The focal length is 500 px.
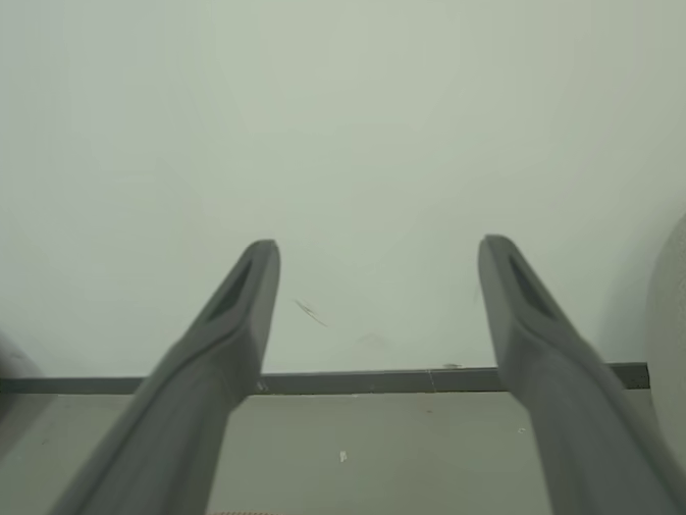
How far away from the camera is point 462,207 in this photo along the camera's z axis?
0.560 meters

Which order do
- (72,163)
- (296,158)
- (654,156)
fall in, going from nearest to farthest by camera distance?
(654,156) → (296,158) → (72,163)

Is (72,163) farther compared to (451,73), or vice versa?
(72,163)

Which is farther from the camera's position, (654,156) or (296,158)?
(296,158)

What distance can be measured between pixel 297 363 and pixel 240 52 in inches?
19.15

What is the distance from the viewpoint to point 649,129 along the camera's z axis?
1.477ft

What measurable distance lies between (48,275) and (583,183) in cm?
83.8

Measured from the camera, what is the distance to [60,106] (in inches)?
25.42

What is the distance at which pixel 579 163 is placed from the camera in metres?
0.491

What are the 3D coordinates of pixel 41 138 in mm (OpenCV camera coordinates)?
(-412, -164, 687)

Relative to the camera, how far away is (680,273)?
0.390 metres

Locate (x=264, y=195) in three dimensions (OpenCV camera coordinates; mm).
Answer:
(-97, -79, 634)

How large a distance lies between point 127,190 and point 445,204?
1.425 ft

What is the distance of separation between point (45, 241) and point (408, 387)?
0.622 metres

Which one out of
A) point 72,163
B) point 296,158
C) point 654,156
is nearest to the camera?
point 654,156

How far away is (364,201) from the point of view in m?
0.593

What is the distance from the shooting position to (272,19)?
1.636ft

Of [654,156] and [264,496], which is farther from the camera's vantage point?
[264,496]

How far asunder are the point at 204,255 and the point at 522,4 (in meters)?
0.516

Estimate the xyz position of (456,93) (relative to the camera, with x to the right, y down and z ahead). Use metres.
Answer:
(0.112, -0.161, 0.486)

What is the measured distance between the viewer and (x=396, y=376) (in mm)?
765

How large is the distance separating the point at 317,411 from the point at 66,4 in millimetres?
647

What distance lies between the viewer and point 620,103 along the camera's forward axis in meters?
0.446
